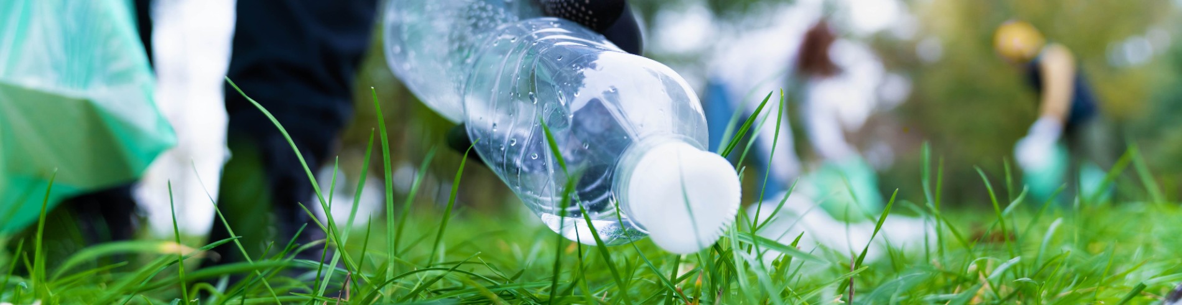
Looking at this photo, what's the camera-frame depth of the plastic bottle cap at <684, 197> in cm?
I'd estimate 21.9cm.
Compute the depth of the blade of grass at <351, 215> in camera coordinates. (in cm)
Approximately 24.6cm.
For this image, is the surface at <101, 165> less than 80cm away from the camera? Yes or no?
Yes.
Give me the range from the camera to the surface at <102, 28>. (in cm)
Looks like 35.1cm.
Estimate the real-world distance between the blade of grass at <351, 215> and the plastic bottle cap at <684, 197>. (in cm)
Straight line: 9.9cm.
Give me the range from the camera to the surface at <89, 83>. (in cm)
It's about 34.8cm away.
